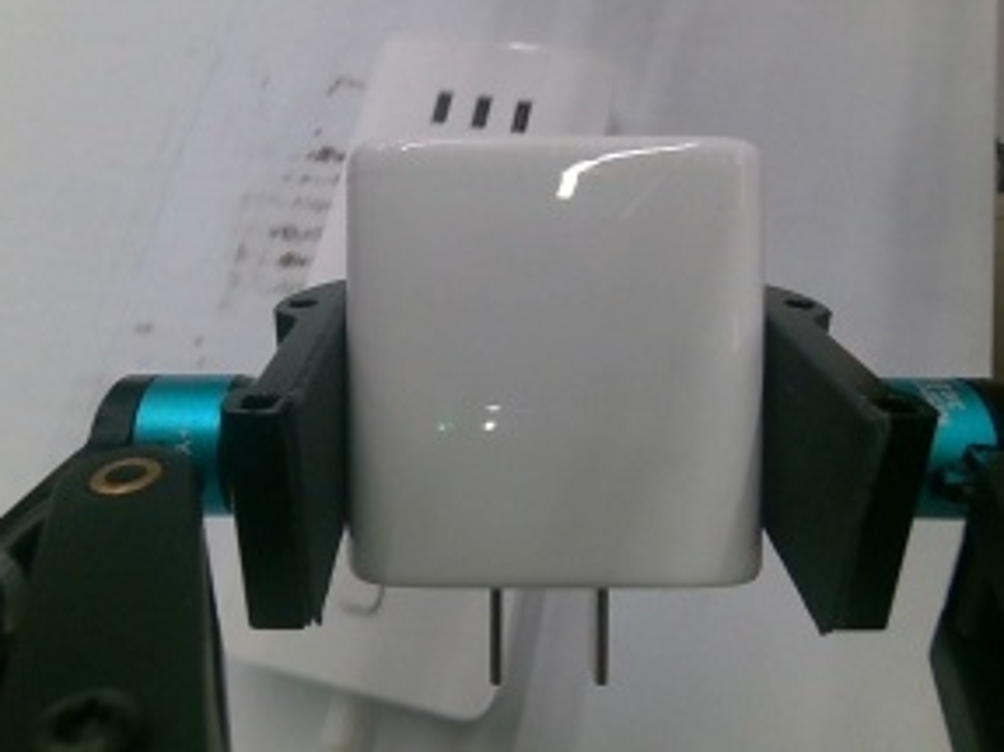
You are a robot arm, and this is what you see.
Operator: Would the lens need a longer focus distance for the white plug adapter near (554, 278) than for the power strip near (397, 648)?
Robot: no
Operator: Relative to the white plug adapter, does the power strip belong to the background or the foreground of the shot?
Robot: the background
Operator: If the image is given a quarter turn counterclockwise, would the power strip end up below or above the white plug adapter?
Robot: below
Operator: If a robot that mixes up left and right were told to grab the one on the right in this view, which of the power strip or the white plug adapter would it grab?
Robot: the power strip
